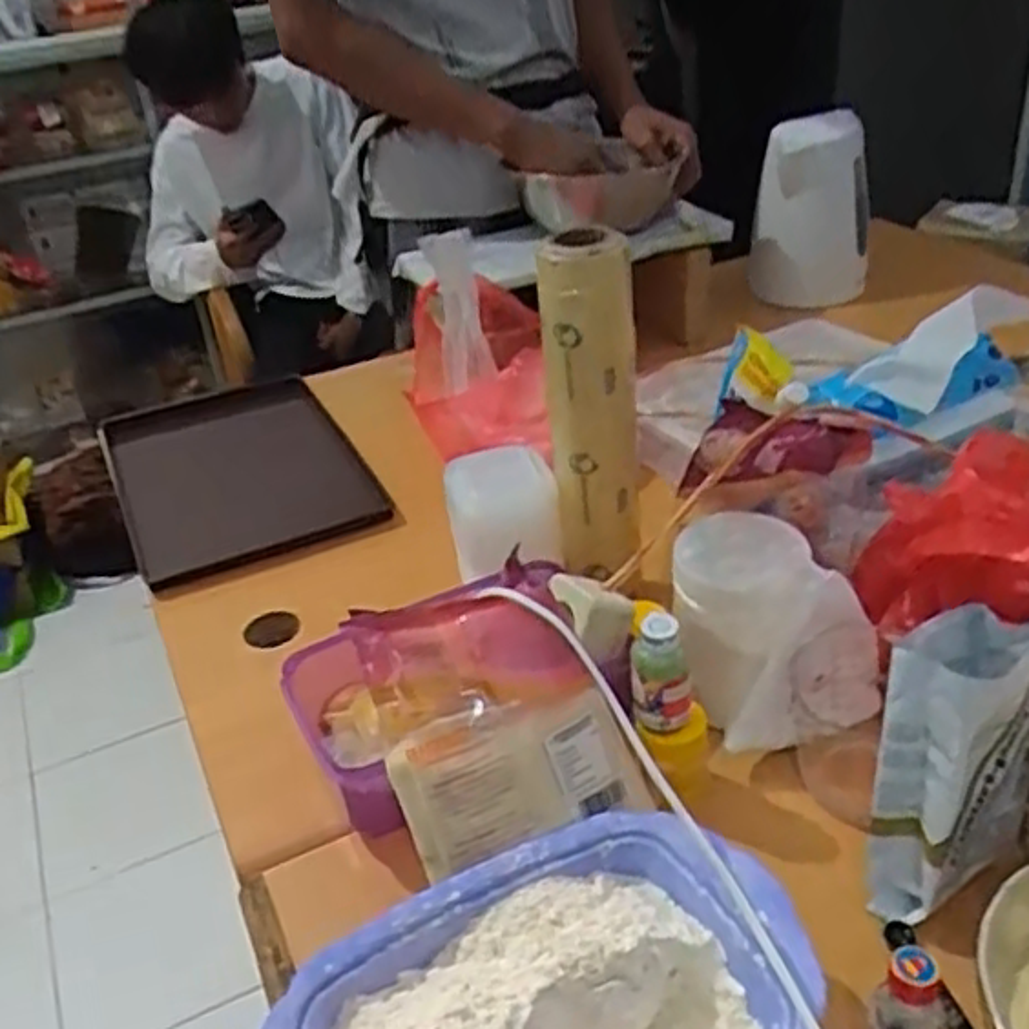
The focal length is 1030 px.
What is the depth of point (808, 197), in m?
1.27
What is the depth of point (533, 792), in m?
0.58
